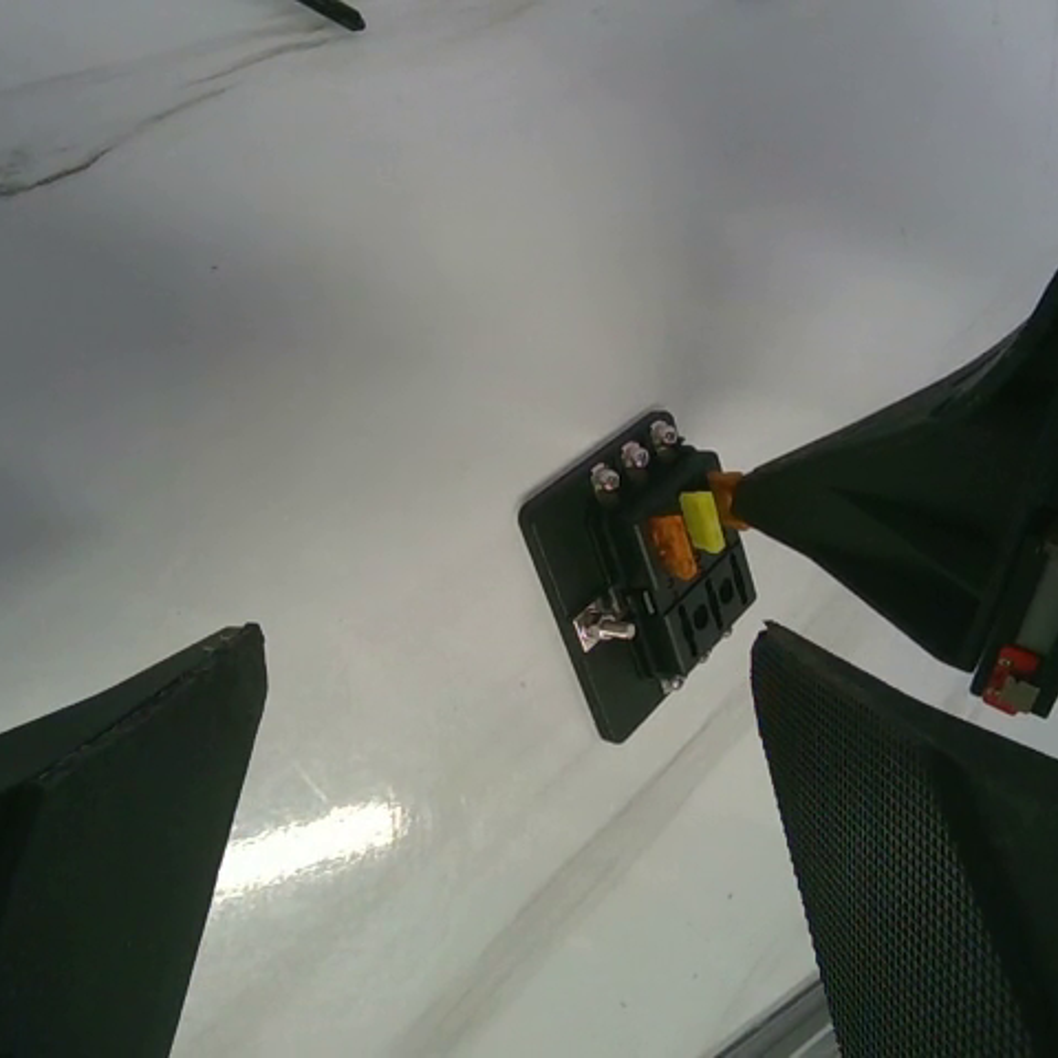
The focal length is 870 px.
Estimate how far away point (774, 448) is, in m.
0.329
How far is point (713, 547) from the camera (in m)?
0.261
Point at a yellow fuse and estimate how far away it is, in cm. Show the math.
Location: (699, 508)
Edge pixels: (695, 491), (710, 551)
Span in pixels = √((710 - 695)² + (551 - 491)²) = 62 px
True span ≈ 1.9 cm
Depth = focal length × true span / span in pixels = 870 × 1.9 / 62 = 26.7 cm
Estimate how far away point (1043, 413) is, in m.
0.175
